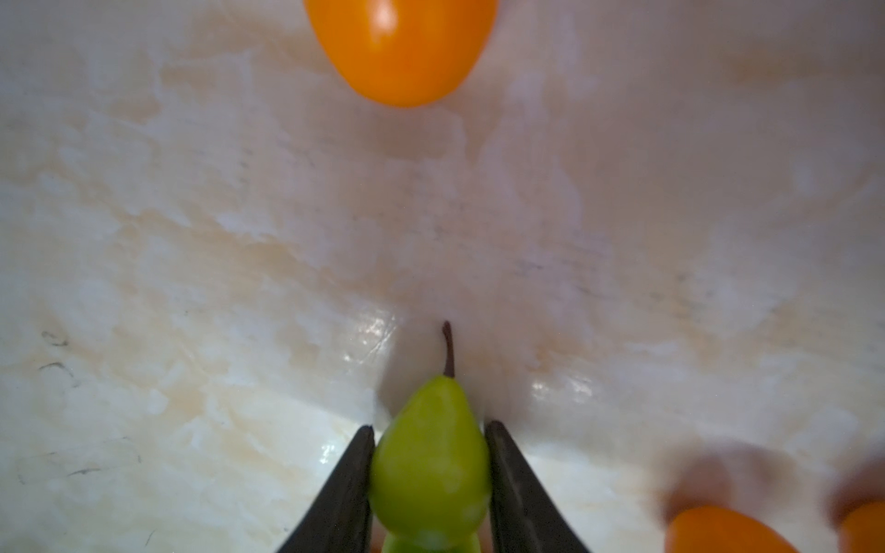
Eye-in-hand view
Question: wrist camera vertical offset from the tool axis to the orange @ 705,528
Use centimetres.
Answer: down by 1.1

Question: i need the depth for the orange @ 705,528
Use centimetres. Just the number.
Answer: 8.4

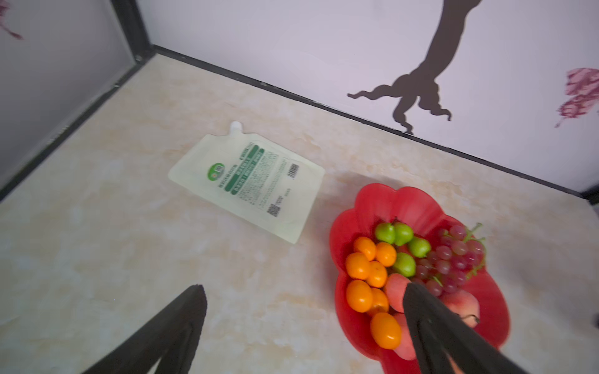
Question: wrist camera vertical offset from the tool axis to the orange @ 385,330
Use centimetres.
Answer: down by 16.3

Question: i need the depth for the green label @ 215,172
Use centimetres. Just the number.
Answer: 31.7

